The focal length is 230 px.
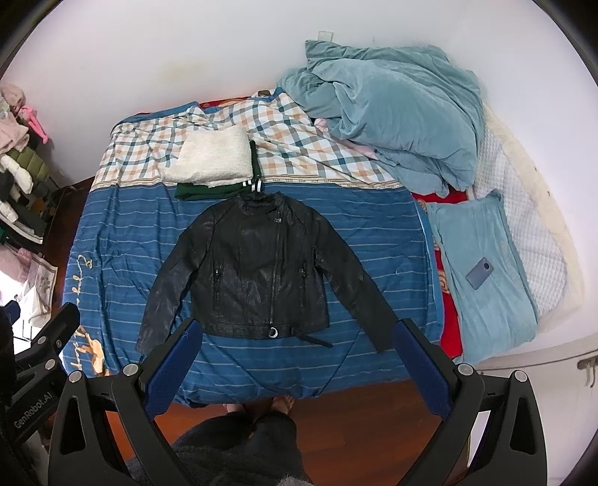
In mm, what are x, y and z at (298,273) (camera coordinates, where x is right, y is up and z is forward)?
(5, -58, 700)

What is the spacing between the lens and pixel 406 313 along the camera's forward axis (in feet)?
2.191

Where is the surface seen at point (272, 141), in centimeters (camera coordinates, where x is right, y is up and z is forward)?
(-10.5, 47.3, 89.0)

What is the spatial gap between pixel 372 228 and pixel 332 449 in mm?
1085

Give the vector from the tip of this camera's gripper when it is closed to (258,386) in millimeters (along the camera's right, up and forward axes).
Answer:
(-107, -327, 422)

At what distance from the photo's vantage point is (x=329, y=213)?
80.4 cm

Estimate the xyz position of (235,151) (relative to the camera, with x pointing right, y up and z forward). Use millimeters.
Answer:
(-215, 359, 733)

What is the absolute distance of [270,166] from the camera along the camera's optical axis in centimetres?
86.2

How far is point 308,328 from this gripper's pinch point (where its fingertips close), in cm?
53.2

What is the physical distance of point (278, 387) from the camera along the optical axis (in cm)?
56.5

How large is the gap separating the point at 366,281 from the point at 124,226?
2.981 ft

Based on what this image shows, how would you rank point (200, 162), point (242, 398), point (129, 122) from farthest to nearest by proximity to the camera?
1. point (129, 122)
2. point (200, 162)
3. point (242, 398)

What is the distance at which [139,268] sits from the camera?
652mm

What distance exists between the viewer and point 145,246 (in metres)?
0.686

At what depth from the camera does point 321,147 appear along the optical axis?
88.8 centimetres

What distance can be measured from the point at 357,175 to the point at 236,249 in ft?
1.818

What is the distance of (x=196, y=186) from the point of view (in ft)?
2.462

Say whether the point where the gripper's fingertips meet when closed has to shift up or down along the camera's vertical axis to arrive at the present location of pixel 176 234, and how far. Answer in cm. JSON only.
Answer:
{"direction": "up", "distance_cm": 10.4}

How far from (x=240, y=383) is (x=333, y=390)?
273 mm

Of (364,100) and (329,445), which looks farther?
(329,445)

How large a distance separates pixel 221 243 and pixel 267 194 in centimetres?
24.5

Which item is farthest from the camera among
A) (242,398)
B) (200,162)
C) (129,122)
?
(129,122)

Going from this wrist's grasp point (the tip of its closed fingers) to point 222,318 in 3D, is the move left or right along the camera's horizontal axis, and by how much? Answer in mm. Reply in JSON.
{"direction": "left", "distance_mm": 214}

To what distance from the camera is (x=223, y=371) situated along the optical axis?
1.808ft

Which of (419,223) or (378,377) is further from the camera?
(419,223)

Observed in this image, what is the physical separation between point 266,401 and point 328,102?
1.355 meters

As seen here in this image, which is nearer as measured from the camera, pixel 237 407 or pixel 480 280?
pixel 480 280
